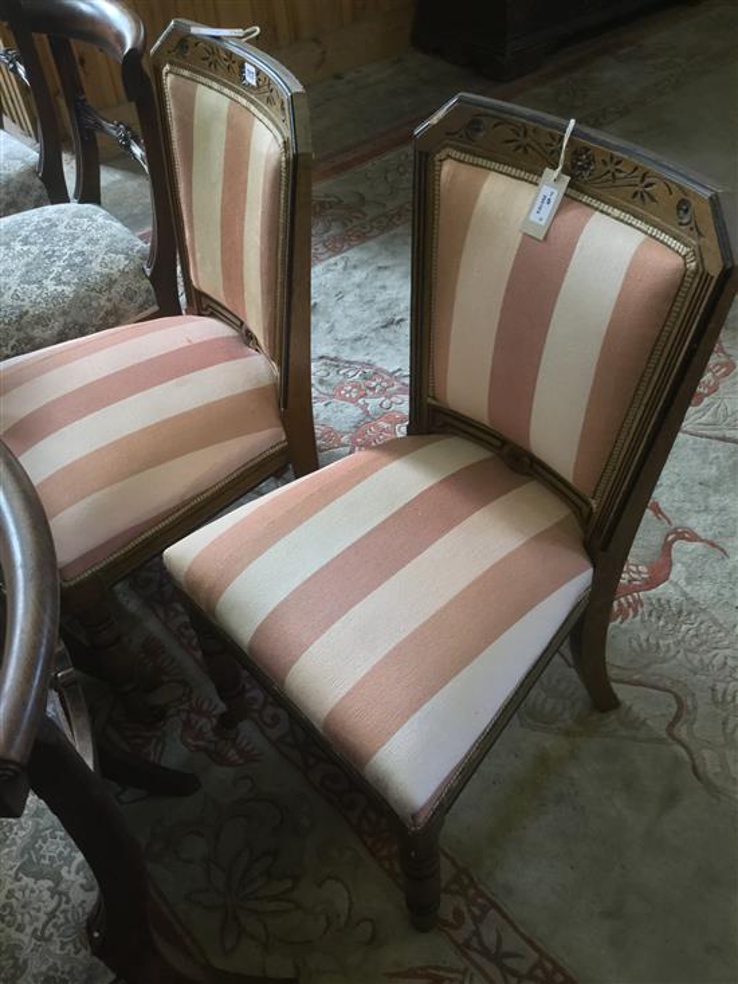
Prompt: To pick up the paper auction tag located at (548, 195), how wide is it across? Measure in metres.
Response: 0.03 m

Prompt: How far does the string tie on tag located at (226, 31) lie from the point of view of this shot?
[A] 2.92 m [B] 0.70 m [C] 1.43 m [D] 5.96 m
Response: [C] 1.43 m

Prompt: how long the paper auction tag located at (548, 195) is?
[A] 0.19 m [B] 0.12 m
Response: [B] 0.12 m

Prompt: how far is the paper auction tag located at (548, 195) from the carved wooden chair back located at (242, 193) in real life
[A] 0.42 m [B] 0.64 m [C] 0.19 m [D] 0.28 m
Response: [A] 0.42 m

